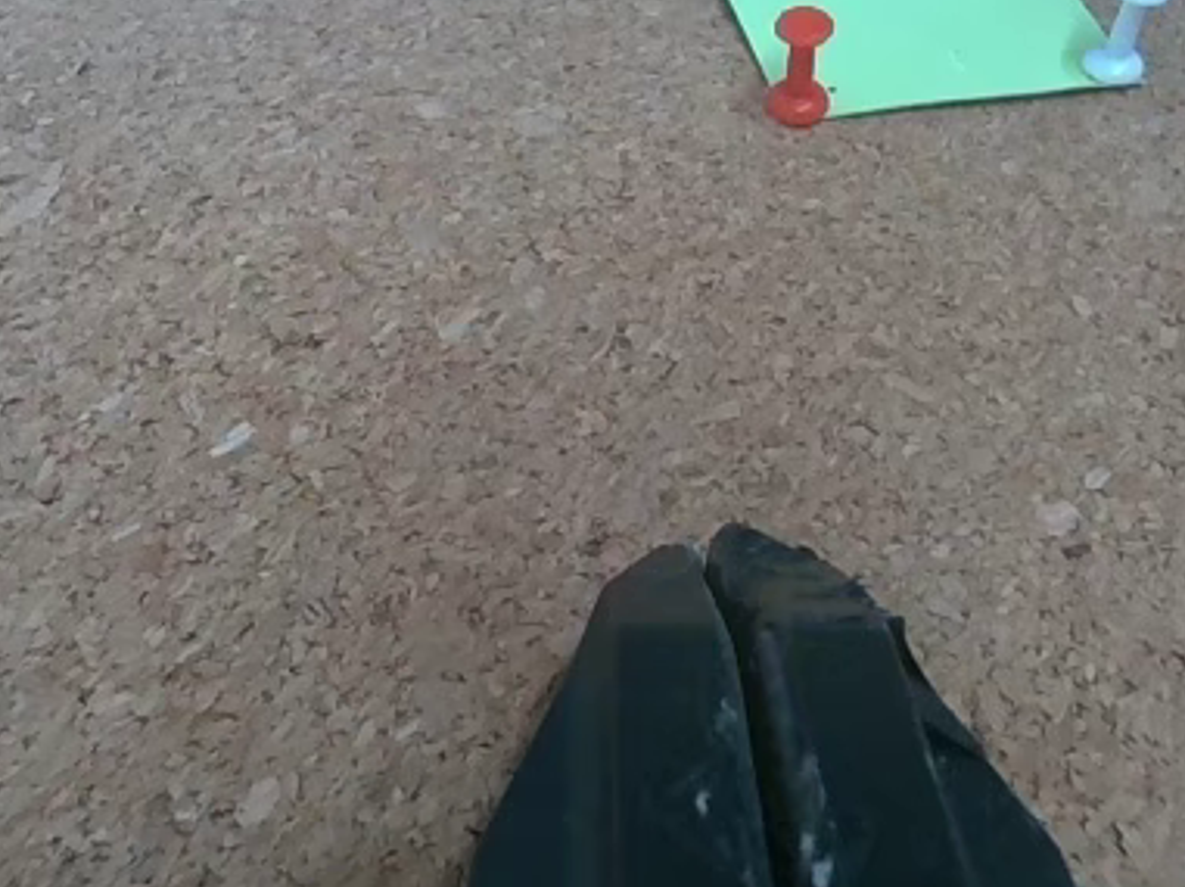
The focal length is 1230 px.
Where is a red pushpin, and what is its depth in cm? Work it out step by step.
Pixel: (803, 60)
Endpoints: (796, 126), (801, 8)
Span in pixels = sqrt((801 - 796)^2 + (126 - 8)^2) = 118 px
True span: about 1.3 cm
Depth = focal length * true span / span in pixels = 1230 * 1.3 / 118 = 13.6 cm
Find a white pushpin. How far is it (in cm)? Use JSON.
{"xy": [1127, 20], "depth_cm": 15.3}
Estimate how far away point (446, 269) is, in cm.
12.8
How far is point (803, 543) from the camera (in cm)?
11.0
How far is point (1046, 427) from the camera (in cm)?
12.1
